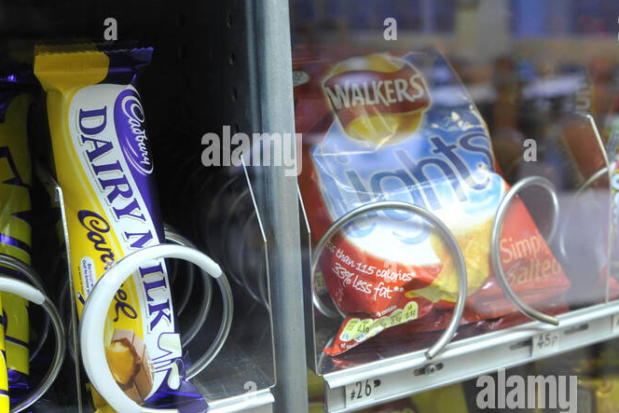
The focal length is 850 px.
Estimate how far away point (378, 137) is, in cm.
46.7
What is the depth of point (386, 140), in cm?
46.8
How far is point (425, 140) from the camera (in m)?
0.473
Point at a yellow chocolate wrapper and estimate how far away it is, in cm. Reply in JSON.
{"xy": [114, 223], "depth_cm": 37.7}
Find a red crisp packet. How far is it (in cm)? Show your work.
Pixel: (418, 168)
Endpoints: (345, 59), (469, 316)
Size in the image = √((469 − 345)² + (316 − 59)²) = 285 px
True size ≈ 15.2 cm
Depth = focal length × true size ÷ size in the image = 850 × 15.2 ÷ 285 = 45.3 cm
